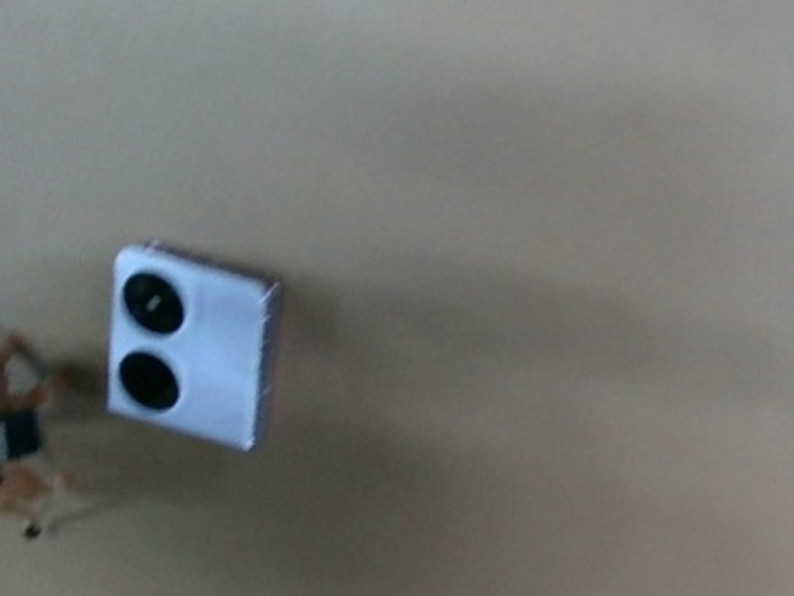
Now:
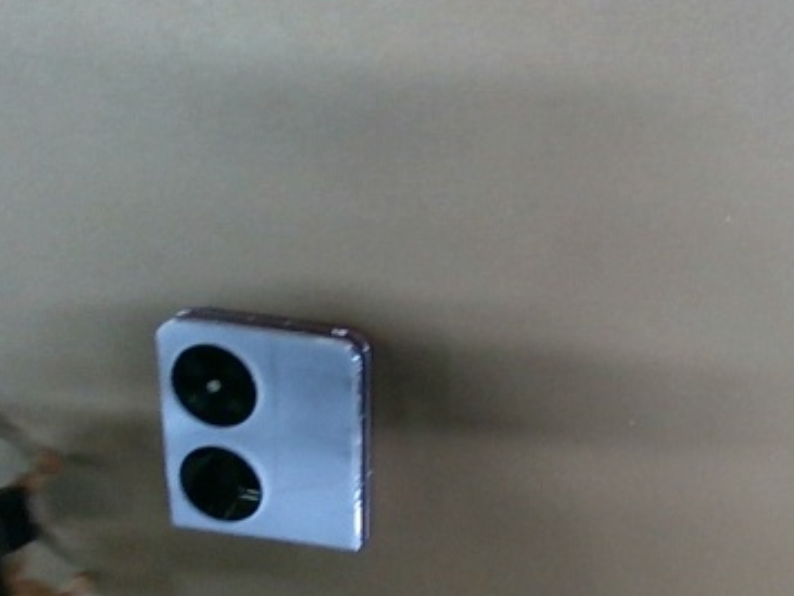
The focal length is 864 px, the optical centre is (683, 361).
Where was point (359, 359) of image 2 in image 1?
[267, 298]
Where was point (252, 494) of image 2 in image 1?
[172, 393]
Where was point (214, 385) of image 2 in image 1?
[153, 303]
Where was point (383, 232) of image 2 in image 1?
[299, 204]
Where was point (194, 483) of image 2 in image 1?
[130, 378]
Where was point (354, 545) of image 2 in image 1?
[246, 444]
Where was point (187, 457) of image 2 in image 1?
[126, 356]
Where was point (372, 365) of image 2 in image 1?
[279, 305]
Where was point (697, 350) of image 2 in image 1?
[527, 328]
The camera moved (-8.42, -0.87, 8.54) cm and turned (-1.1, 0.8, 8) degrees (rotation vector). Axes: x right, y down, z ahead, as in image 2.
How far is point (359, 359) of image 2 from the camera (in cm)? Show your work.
Match in image 1: (267, 298)
Lens distortion: small
Corrected for the turn = (267, 298) rotated by (1.1, -0.8, -8) degrees = (246, 341)
Parallax in x = 246 - 359 = -113 px
Pixels from centre = 246 - 683 = -437 px
Depth = (focal length * move right - pixels from centre * move ahead) / parallax = (864 * (-8.42) - (-437) * 8.54) / (-113) = (-7274.88 - (-3731.98)) / (-113) = -3542.9 / (-113) = 31.4 cm
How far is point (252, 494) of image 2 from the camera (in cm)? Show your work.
Match in image 1: (172, 393)
Lens distortion: small
Corrected for the turn = (172, 393) rotated by (1.1, -0.8, -8) degrees = (165, 449)
Parallax in x = 165 - 252 = -87 px
Pixels from centre = 165 - 683 = -518 px
Depth = (focal length * move right - pixels from centre * move ahead) / parallax = (864 * (-8.42) - (-518) * 8.54) / (-87) = (-7274.88 - (-4423.72)) / (-87) = -2851.16 / (-87) = 32.8 cm
